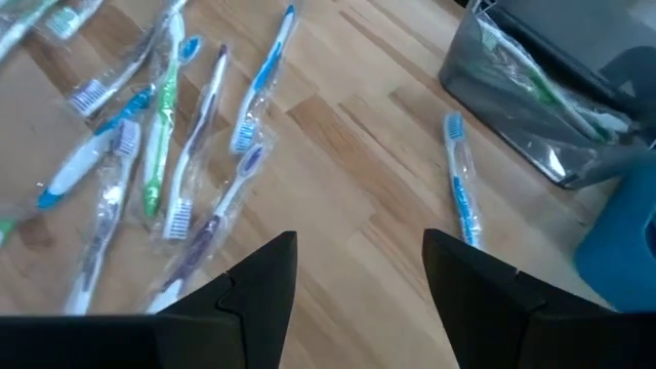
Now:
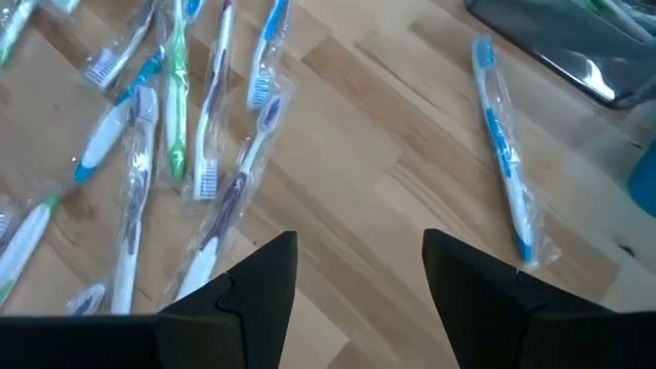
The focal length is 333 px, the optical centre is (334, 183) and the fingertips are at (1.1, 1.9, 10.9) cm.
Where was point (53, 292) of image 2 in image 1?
out of view
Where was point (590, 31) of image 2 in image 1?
[545, 118]
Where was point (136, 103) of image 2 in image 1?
[118, 135]
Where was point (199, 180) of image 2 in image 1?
[171, 219]
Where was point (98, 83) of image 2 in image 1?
[82, 111]
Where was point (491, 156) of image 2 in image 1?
[456, 222]
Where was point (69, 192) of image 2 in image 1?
[28, 218]
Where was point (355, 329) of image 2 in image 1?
out of view
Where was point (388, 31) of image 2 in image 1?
[371, 96]
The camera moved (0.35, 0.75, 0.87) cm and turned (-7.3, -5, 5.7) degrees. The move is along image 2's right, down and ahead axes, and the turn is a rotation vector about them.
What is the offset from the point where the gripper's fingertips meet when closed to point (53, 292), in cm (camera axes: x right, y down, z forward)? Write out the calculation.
Same point in image 1: out of view, so can't triangulate
Depth by eye ≈ 20.9 cm
Right of the camera ≈ -17.9 cm
Down from the camera ≈ 7.0 cm
Offset = (right, down, depth) - fingertips = (-17.9, 7.0, 20.9) - (1.1, 1.9, 10.9) = (-19.0, 5.1, 10.0) cm
If I closed now, would that point be between the fingertips? no
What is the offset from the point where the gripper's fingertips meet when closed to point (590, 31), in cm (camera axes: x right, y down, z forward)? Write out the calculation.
Same point in image 1: (545, 118)
Lens distortion: small, but the parallax is too slight for a reliable depth
Depth by eye ≈ 24.3 cm
Right of the camera ≈ 19.0 cm
Down from the camera ≈ -11.3 cm
Offset = (right, down, depth) - fingertips = (19.0, -11.3, 24.3) - (1.1, 1.9, 10.9) = (17.9, -13.2, 13.4) cm
If I closed now, would that point be between the fingertips? no
